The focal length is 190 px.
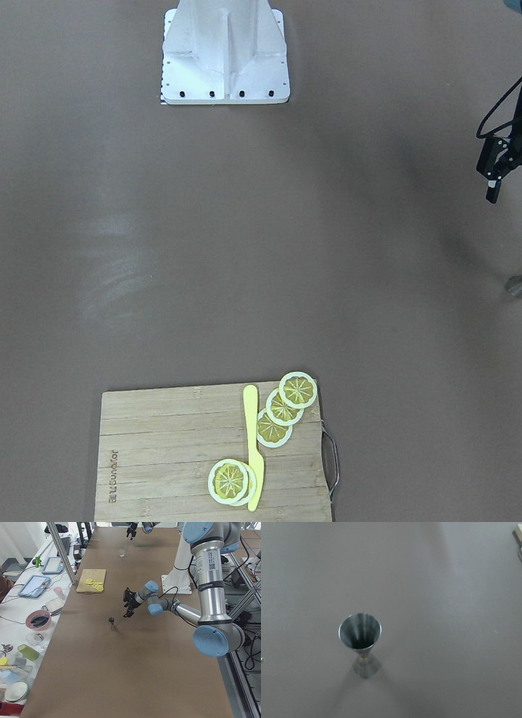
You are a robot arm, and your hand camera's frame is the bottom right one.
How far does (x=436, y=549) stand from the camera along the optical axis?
466 mm

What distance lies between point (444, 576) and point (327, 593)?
25.3 cm

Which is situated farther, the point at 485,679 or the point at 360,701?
the point at 485,679

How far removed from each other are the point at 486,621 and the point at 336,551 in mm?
363

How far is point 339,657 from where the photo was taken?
1.039 feet

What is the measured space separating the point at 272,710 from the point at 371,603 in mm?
235

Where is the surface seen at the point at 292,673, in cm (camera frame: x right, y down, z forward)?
(-15.6, 8.3, 29.9)

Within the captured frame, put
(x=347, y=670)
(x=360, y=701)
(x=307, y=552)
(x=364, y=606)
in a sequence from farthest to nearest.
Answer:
(x=307, y=552) → (x=364, y=606) → (x=347, y=670) → (x=360, y=701)

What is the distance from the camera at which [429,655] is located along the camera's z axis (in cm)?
32.5

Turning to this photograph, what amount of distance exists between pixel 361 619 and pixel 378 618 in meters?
0.13

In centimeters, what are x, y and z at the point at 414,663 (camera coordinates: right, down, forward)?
(3.9, 7.1, 31.7)

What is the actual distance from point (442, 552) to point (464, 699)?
33.4cm

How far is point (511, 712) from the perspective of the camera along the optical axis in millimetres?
284

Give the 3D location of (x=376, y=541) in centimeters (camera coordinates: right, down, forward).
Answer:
(-3.8, -19.7, 47.1)

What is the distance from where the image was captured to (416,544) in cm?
47.3

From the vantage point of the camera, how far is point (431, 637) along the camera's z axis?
1.126ft

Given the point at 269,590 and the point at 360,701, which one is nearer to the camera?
the point at 360,701

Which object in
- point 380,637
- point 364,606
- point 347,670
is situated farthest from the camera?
point 364,606

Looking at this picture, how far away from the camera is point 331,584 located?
0.40 metres

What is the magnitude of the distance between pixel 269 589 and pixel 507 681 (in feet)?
1.55

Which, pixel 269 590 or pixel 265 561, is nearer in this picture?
pixel 269 590

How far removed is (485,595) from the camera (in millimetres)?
400

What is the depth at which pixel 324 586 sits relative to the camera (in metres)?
0.39
